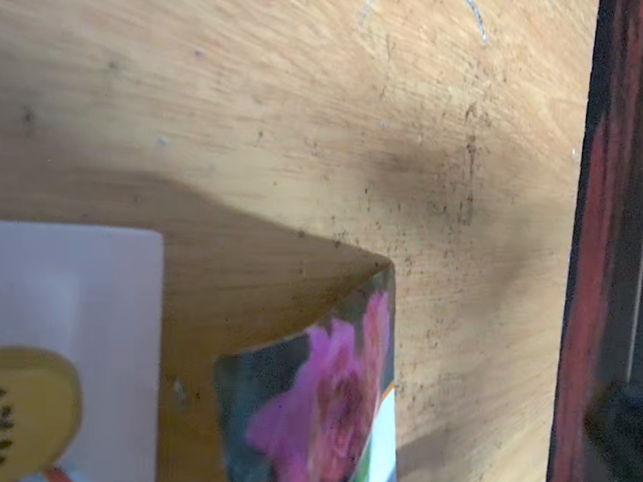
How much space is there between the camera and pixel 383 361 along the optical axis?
13.6 centimetres

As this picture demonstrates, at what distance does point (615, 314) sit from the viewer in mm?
318

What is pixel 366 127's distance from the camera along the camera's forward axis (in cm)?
13.5

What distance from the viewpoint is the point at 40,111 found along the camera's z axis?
0.259 feet

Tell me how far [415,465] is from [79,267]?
13.8cm

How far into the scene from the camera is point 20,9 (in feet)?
0.251

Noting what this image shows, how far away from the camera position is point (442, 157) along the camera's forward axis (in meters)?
0.165

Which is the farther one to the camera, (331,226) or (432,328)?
(432,328)

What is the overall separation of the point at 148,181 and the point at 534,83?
0.194 metres

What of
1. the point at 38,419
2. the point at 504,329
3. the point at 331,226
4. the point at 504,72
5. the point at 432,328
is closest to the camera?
the point at 38,419

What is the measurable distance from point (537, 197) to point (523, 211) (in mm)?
20

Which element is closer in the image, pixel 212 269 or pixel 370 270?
pixel 212 269

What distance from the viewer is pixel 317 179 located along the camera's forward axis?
12.2 cm

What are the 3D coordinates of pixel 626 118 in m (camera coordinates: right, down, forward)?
(0.217, -0.080, 0.322)

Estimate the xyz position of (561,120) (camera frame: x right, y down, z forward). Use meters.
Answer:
(0.133, -0.061, 0.252)

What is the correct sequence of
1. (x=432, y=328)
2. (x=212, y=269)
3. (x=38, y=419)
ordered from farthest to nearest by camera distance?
1. (x=432, y=328)
2. (x=212, y=269)
3. (x=38, y=419)

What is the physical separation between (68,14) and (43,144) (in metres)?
0.020

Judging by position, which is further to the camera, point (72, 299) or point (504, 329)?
point (504, 329)

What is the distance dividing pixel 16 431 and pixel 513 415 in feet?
0.754

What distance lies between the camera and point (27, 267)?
0.256 ft

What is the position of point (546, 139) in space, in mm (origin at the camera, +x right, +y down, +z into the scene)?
(117, -48, 236)

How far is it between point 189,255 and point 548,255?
0.221 m

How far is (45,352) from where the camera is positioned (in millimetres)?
80
